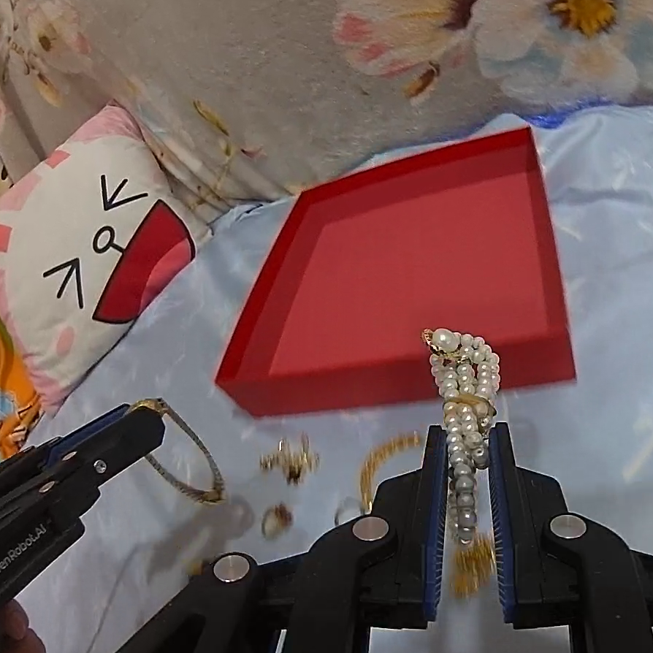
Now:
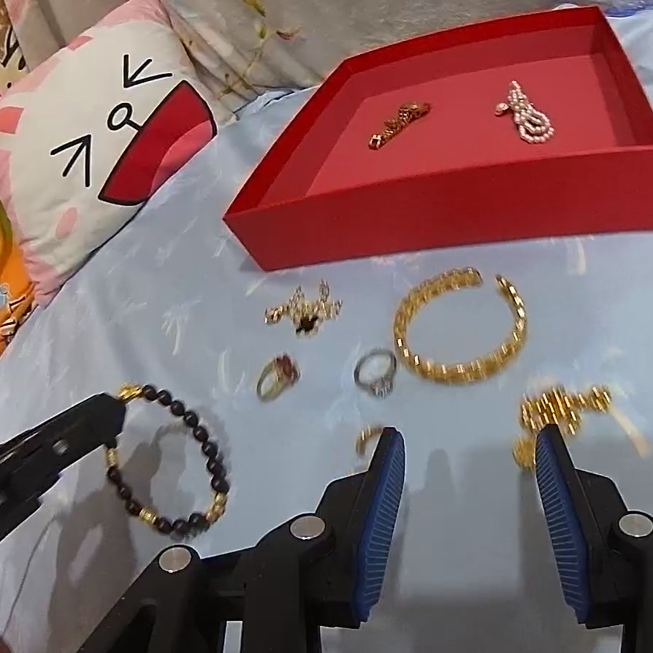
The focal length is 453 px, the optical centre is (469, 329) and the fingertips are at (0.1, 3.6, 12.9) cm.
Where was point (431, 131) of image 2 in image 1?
[382, 274]
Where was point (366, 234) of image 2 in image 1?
[334, 393]
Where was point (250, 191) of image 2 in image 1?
[232, 352]
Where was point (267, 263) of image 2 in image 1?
[255, 412]
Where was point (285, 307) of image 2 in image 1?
[275, 457]
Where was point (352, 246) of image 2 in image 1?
[323, 402]
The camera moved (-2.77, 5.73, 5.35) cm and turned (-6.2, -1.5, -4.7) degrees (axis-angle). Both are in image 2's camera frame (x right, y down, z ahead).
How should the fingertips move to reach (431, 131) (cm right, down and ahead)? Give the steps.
Same point in image 1: (382, 274)
Lens distortion: too large to triangulate
Depth ≈ 31.7 cm
Right of the camera ≈ -2.9 cm
Down from the camera ≈ -14.9 cm
From the fingertips = (right, down, depth) - fingertips = (-2.9, -14.9, 31.7) - (0.1, 3.6, 12.9) = (-3.0, -18.5, 18.8) cm
Would the fingertips close on that exact spot? no
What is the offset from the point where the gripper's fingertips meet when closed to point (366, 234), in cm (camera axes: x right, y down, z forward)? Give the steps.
Same point in image 1: (334, 393)
Lens distortion: too large to triangulate
Depth ≈ 23.0 cm
Right of the camera ≈ -5.4 cm
Down from the camera ≈ -5.0 cm
From the fingertips = (right, down, depth) - fingertips = (-5.4, -5.0, 23.0) - (0.1, 3.6, 12.9) = (-5.5, -8.6, 10.1) cm
Would the fingertips close on that exact spot? no
